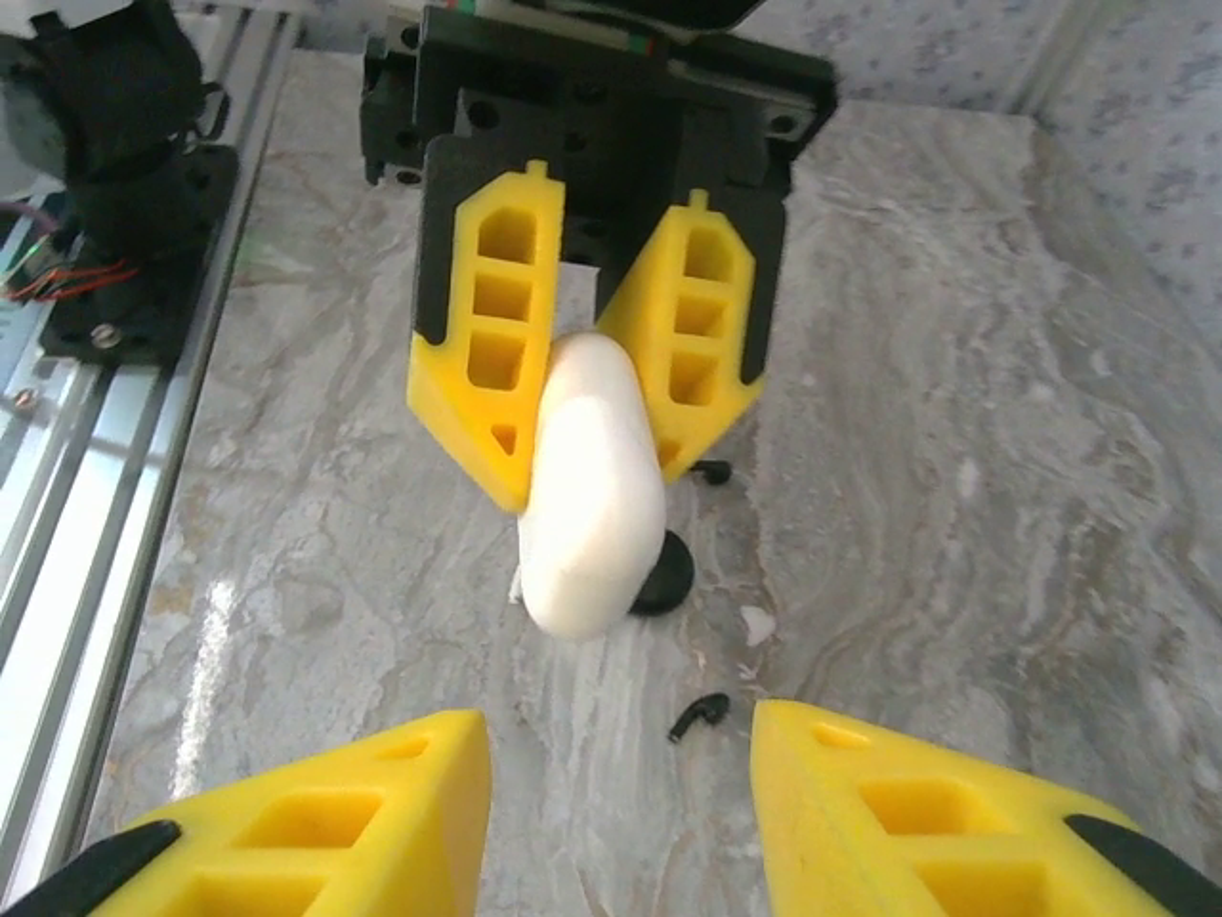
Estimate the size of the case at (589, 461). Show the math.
Physical span ~ 5.8 cm
Edge pixels: (587, 333), (594, 636)
Span in pixels = sqrt((594 - 587)**2 + (636 - 333)**2) = 303 px
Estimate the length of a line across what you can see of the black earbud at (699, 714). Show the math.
Physical span ~ 3.2 cm
Edge pixels: (668, 730), (730, 700)
Span in pixels = sqrt((730 - 668)**2 + (730 - 700)**2) = 69 px
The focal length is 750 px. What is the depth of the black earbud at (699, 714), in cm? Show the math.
Distance from the camera = focal length * physical span / span in pixels = 750 * 3.2 / 69 = 34.8 cm
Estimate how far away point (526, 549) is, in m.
0.138
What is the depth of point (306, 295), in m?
0.465
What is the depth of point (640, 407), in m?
0.141
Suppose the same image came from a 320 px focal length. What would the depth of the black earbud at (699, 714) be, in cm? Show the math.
Distance from the camera = focal length * physical span / span in pixels = 320 * 3.2 / 69 = 14.8 cm
